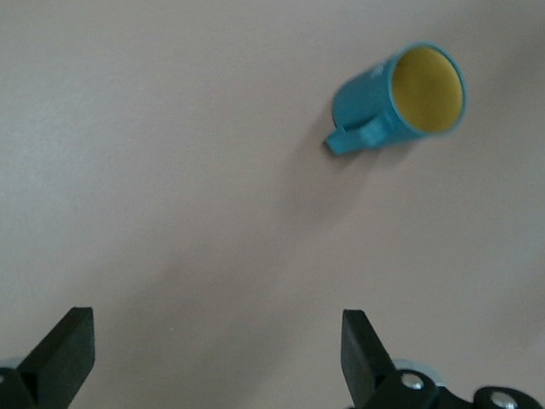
Prompt: Is the cup at pixel (410, 97) beyond where the jaws end up after a 10 centimeters advance along their pointing direction? Yes or no?
Response: yes

Prompt: Is the handle at pixel (345, 140) found on the right side of the jaws from the camera's view? Yes or no?
Response: yes

Prompt: sideways and vertical correction to aim the gripper at the cup at pixel (410, 97)? (Unit: centimetres) A rough figure will do. Reply in plain English.
Response: Translate 16 centimeters to the right and 10 centimeters up.

Prompt: Up or down relative to the camera picture to get the arm pointing at the handle at pixel (345, 140)? Reply in plain English.
Response: Up from the camera's view.

